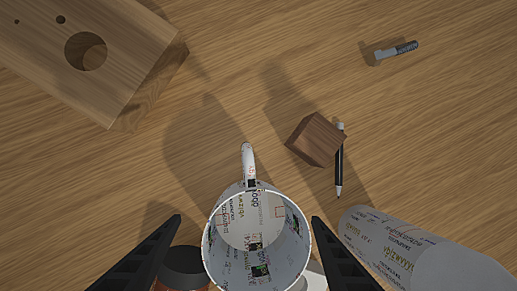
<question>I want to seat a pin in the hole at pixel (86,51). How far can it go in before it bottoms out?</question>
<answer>2 centimetres.</answer>
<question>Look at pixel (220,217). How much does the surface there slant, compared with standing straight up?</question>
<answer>89°.</answer>
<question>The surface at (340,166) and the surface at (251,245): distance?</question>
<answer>14 centimetres.</answer>
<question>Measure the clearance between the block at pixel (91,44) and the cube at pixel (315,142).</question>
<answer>15 centimetres.</answer>
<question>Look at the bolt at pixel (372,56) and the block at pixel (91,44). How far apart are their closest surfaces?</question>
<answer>22 centimetres.</answer>
